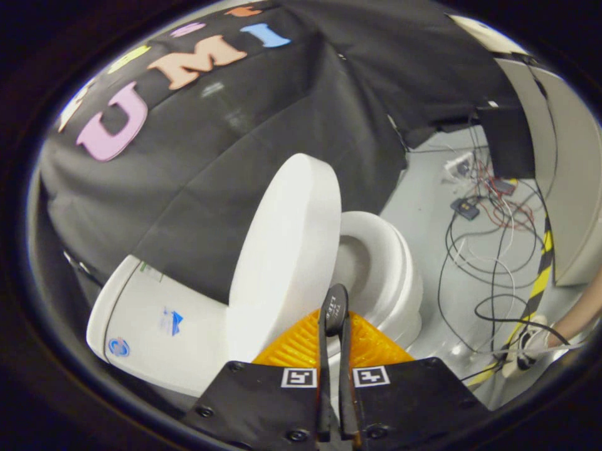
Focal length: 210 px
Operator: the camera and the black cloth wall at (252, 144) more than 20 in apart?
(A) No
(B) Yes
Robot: B
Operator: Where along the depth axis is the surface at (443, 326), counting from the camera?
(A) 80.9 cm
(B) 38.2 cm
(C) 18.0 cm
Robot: B
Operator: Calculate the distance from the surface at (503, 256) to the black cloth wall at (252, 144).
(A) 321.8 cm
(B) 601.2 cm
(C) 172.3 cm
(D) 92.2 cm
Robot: D
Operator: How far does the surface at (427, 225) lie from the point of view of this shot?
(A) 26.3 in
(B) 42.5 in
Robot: A
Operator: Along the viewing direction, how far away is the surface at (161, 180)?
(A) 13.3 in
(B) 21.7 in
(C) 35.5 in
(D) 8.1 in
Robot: B
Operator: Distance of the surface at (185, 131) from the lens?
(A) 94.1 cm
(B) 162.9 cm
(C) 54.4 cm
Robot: C
